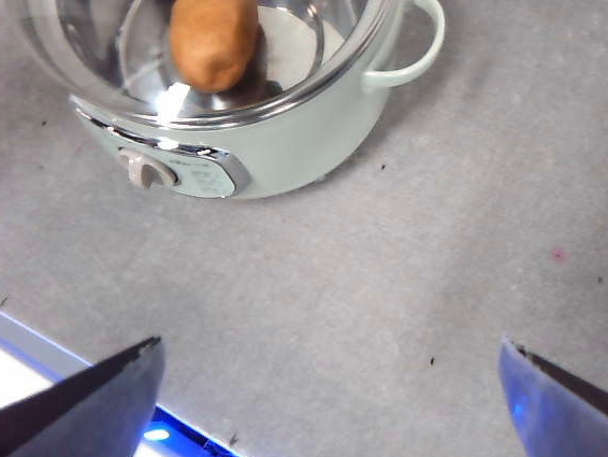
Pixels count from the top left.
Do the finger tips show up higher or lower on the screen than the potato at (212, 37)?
Lower
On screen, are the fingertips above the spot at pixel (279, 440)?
Yes
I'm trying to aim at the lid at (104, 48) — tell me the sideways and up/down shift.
Left: 6.9 inches, up: 3.4 inches
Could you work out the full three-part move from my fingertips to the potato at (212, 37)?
Left: 3.4 inches, up: 3.6 inches, forward: 9.9 inches
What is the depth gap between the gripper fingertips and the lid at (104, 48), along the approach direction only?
11.4 inches
